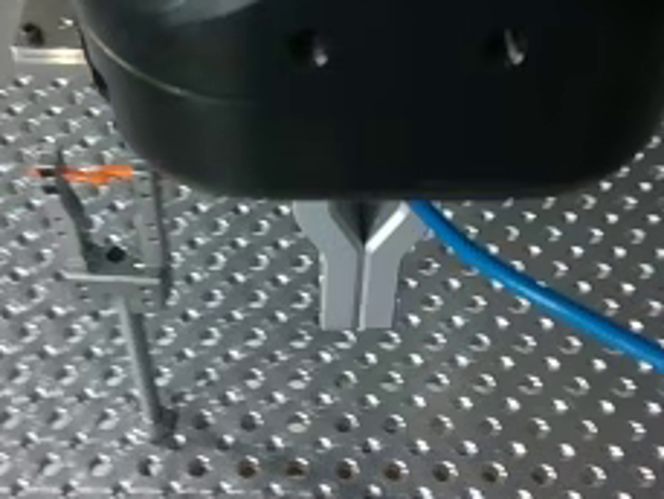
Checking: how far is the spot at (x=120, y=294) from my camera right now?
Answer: ~26.4 centimetres
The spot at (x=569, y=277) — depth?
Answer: ~41.6 centimetres
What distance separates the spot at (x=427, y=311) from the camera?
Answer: ~40.1 centimetres
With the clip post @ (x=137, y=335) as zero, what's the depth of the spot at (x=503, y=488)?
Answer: ~6.0 centimetres
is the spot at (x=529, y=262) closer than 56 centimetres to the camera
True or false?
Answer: True
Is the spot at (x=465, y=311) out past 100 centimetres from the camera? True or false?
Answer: False
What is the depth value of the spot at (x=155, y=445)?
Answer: ~35.9 centimetres
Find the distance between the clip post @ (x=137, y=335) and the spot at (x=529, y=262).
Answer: ~20.1 centimetres
